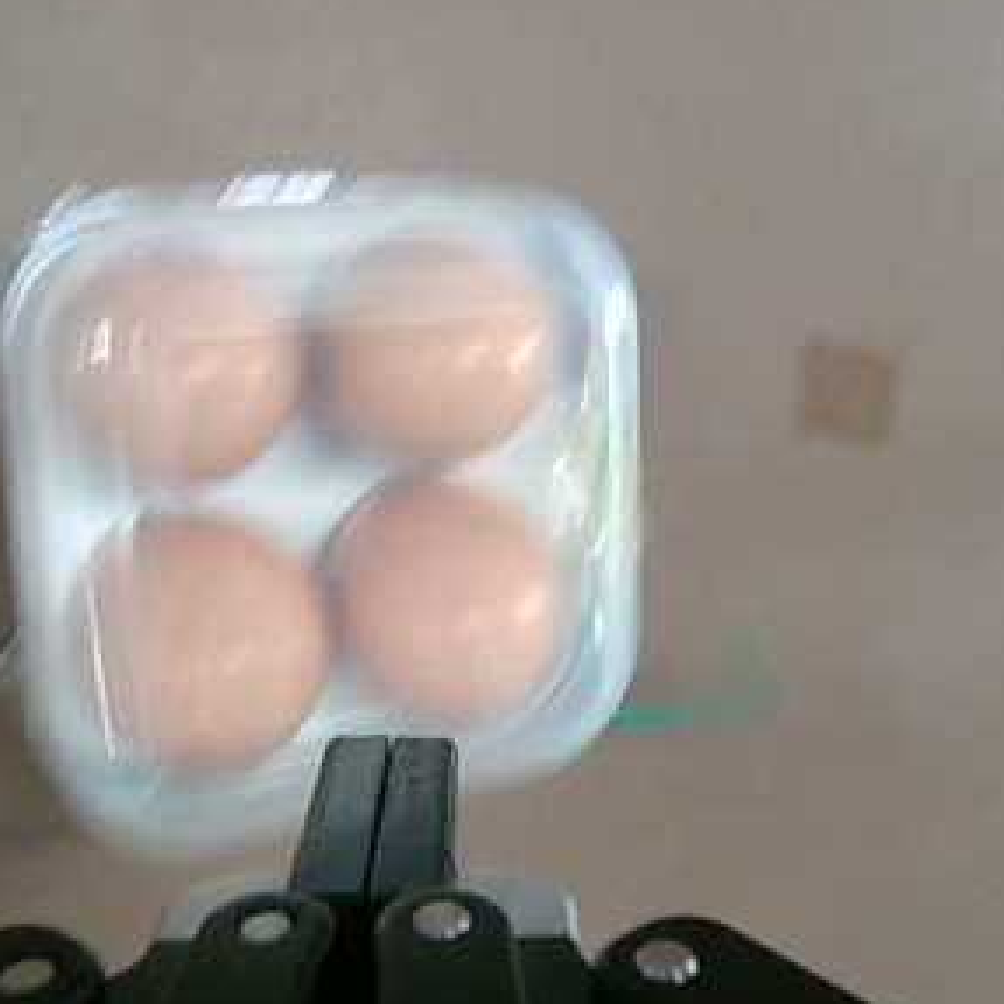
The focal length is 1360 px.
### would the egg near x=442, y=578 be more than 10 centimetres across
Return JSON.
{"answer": false}

